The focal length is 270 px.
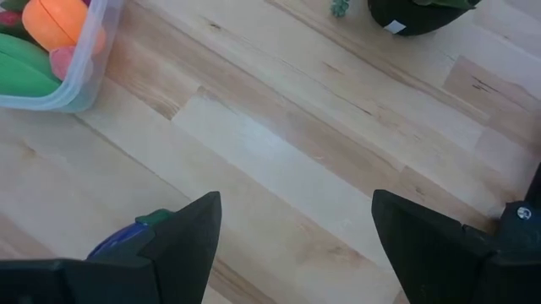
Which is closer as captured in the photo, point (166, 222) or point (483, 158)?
point (166, 222)

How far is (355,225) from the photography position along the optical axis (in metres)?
0.228

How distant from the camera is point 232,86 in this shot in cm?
25.5

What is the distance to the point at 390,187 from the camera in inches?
9.32

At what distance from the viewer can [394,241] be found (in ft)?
0.297

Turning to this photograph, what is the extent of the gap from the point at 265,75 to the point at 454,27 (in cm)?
20.4

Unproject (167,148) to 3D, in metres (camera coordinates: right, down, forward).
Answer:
(-0.090, -0.005, 0.239)

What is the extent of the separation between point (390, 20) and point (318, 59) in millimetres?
74

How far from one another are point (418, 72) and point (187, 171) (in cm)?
23.7

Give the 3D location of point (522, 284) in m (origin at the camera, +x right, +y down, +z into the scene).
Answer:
(0.045, 0.023, 0.049)

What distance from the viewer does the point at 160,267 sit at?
2.38 inches

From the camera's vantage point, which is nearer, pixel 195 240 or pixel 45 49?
pixel 195 240

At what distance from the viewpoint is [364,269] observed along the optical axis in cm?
21.9

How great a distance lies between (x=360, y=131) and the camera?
249mm

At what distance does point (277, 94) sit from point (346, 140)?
0.248 feet

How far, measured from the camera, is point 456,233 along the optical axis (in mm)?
69

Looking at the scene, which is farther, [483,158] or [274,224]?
[483,158]
